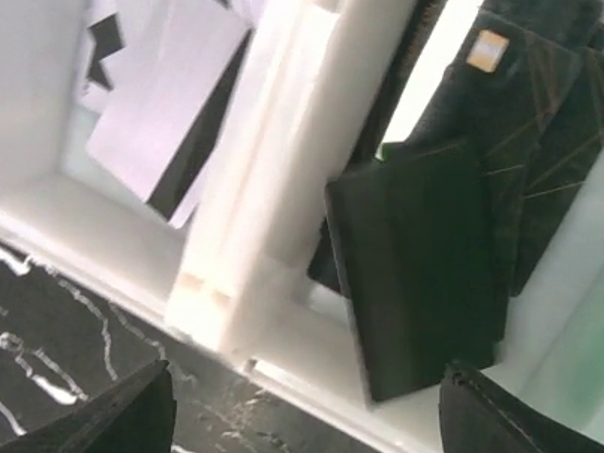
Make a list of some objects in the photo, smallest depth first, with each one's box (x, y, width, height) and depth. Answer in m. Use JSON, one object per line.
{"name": "black card", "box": [325, 141, 174, 261], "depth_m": 0.219}
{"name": "black card", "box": [147, 40, 102, 180], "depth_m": 0.268}

